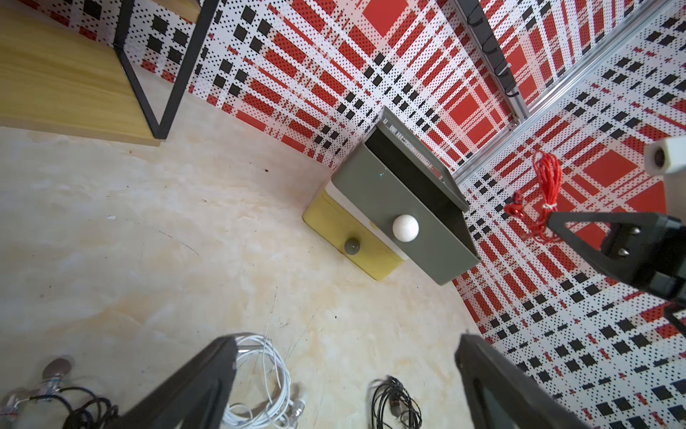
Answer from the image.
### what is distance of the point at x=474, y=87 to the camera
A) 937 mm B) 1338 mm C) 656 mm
C

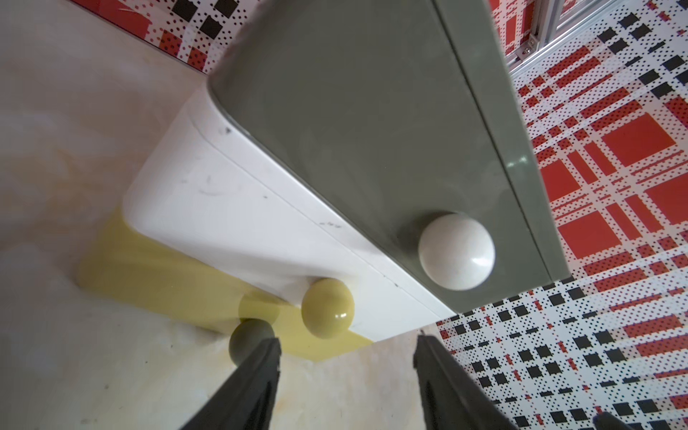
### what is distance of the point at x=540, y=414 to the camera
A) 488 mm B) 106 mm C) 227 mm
A

